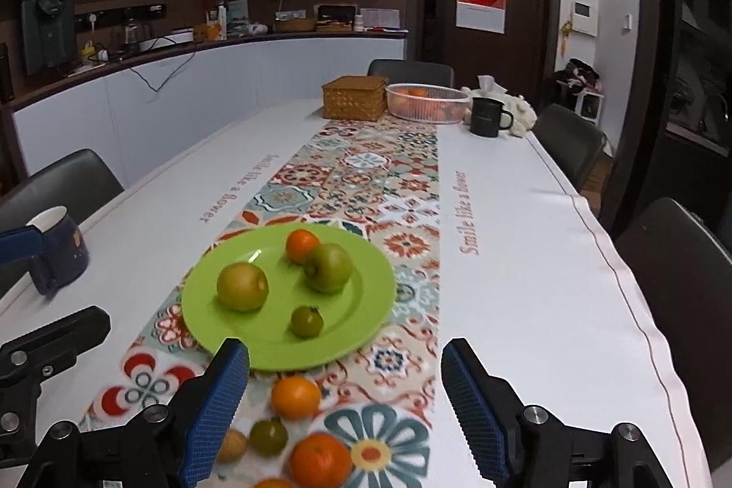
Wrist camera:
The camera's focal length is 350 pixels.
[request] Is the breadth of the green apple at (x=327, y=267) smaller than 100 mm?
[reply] Yes.
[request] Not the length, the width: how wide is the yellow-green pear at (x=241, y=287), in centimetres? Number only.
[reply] 5.0
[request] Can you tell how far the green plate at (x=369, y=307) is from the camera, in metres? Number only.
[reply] 0.334
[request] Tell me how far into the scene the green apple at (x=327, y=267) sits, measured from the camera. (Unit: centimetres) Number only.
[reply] 34.1
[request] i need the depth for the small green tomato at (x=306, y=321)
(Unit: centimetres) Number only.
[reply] 30.4
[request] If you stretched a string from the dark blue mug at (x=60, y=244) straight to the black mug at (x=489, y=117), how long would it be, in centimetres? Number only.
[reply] 95.3
